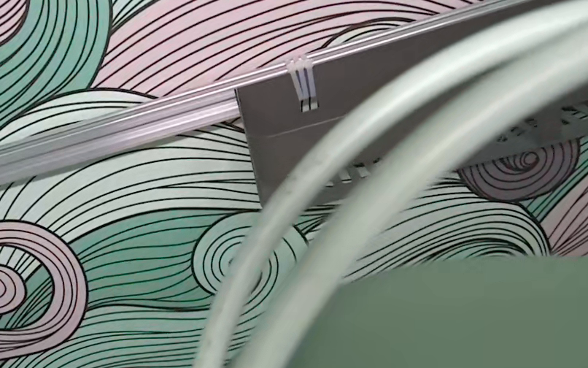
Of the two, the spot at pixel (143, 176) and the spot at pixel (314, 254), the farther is the spot at pixel (143, 176).
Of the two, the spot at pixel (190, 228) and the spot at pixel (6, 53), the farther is the spot at pixel (190, 228).
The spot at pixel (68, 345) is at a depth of 58cm.
